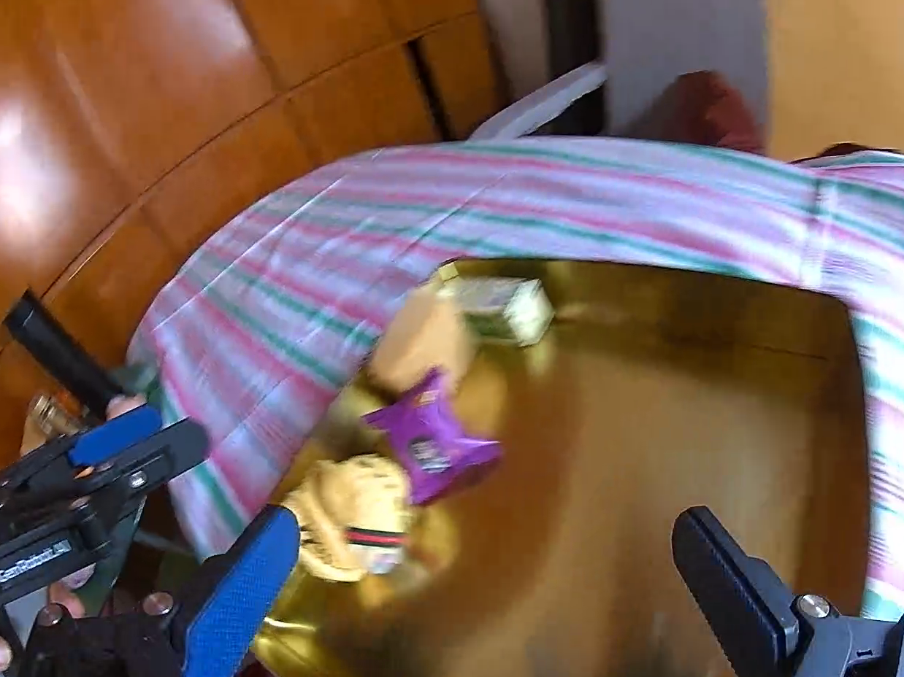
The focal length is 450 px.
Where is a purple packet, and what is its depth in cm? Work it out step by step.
Location: (429, 443)
Edges: (404, 395), (458, 478)
Size in the image = sqrt((458 - 404)^2 + (478 - 395)^2) = 99 px
Real size: about 5.5 cm
Depth = focal length * real size / size in the image = 450 * 5.5 / 99 = 25.0 cm
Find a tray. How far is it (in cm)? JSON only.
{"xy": [539, 660], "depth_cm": 17.8}
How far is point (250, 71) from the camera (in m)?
0.692
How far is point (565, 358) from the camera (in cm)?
28.9
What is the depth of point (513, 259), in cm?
29.4
